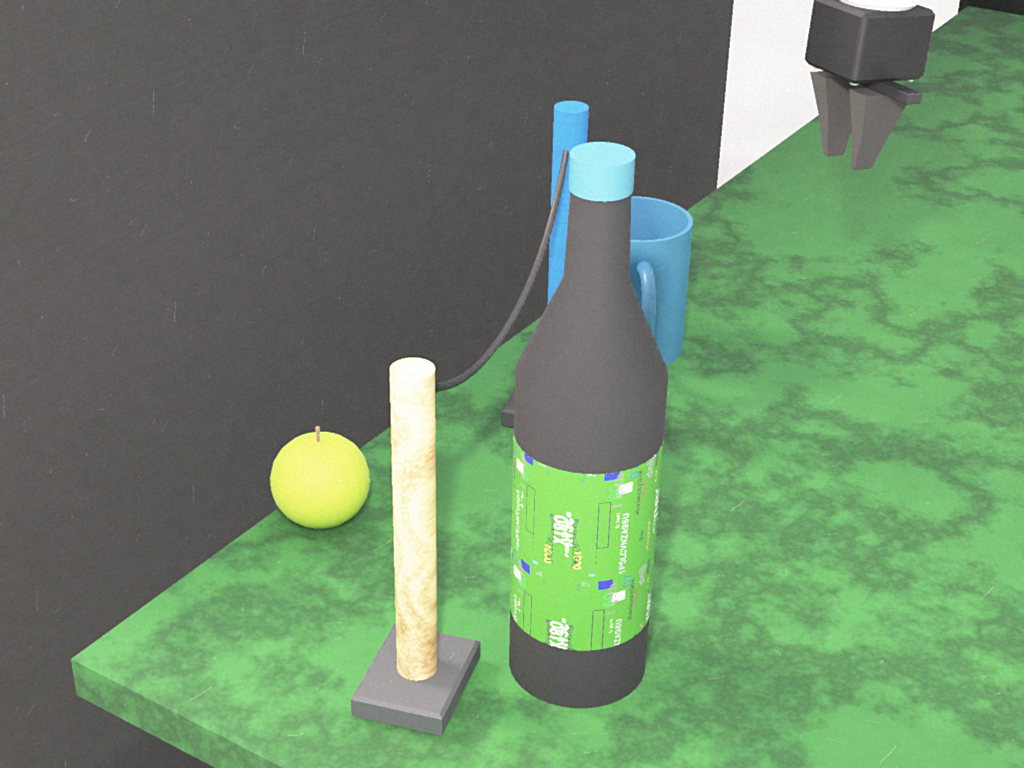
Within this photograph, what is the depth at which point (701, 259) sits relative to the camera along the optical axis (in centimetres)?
131.8

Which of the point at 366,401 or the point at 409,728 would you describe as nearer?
the point at 409,728

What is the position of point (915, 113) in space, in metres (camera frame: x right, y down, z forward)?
(0.424, -0.284, 1.636)

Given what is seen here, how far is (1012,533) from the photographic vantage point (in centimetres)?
98.0

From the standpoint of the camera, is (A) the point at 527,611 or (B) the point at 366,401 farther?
(B) the point at 366,401

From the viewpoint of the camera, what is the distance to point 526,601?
815 millimetres

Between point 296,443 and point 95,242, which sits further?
point 95,242

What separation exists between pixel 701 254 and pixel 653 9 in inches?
29.20

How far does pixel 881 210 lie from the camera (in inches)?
55.70

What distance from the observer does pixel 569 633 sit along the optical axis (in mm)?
808

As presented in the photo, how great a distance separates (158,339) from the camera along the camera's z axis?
1.351 meters

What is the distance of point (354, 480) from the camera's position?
947mm

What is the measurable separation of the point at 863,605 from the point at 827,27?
1.093 feet

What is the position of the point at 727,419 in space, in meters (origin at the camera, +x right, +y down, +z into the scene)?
(0.151, 0.025, 1.094)

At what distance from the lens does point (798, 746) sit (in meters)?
0.811

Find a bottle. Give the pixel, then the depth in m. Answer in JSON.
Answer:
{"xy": [587, 458], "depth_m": 0.753}

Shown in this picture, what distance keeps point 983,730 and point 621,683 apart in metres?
0.193

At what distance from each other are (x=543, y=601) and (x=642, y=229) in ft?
1.460
